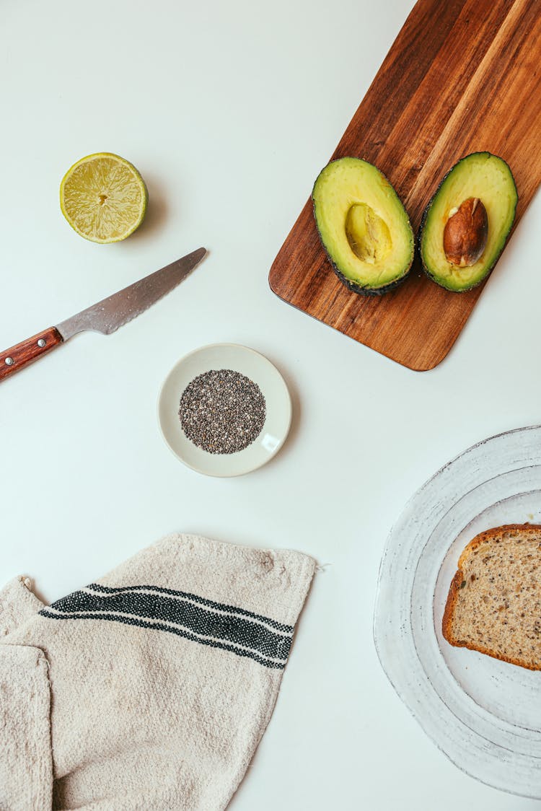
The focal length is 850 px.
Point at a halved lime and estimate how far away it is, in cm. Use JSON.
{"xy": [103, 197], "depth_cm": 57.2}
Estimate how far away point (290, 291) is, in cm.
57.8
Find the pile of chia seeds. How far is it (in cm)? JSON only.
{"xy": [222, 411], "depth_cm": 58.8}
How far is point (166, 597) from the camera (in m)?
0.596
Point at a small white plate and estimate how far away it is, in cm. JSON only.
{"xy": [251, 371], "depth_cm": 58.7}
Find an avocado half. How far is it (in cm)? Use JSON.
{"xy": [363, 226], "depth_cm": 54.5}
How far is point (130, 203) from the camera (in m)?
0.571
